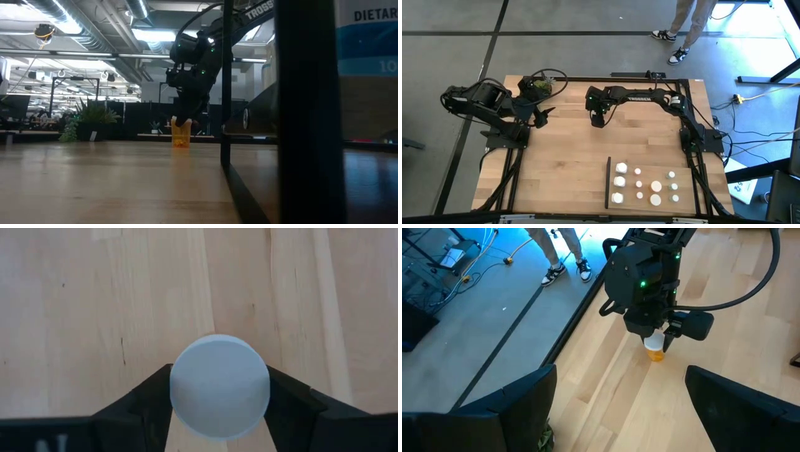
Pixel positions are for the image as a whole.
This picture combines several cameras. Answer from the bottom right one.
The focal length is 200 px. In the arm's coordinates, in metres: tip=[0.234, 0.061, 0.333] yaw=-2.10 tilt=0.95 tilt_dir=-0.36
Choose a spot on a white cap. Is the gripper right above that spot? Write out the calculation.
White cap: at (654, 347)
Spot straight below the gripper: (650, 445)
Error right in the image ~ 0.034 m
Error up in the image ~ 0.173 m
Image right, in the arm's axes = (cos(yaw), sin(yaw)) = (cos(-2.10), sin(-2.10)) = (-0.505, -0.863)
Image up, in the arm's axes = (-sin(yaw), cos(yaw)) = (0.863, -0.505)
Move = error right * image right + error up * image up = 0.034 * (-0.505, -0.863) + 0.173 * (0.863, -0.505) = (0.132, -0.117) m
Goal = tip + move = (0.234, 0.061) + (0.132, -0.117) = (0.366, -0.056) m
Length of the move = sqrt(0.132**2 + (-0.117)**2) = 0.176 m
Lined up (within 0.02 m)? 0.176 >= 0.02, so no
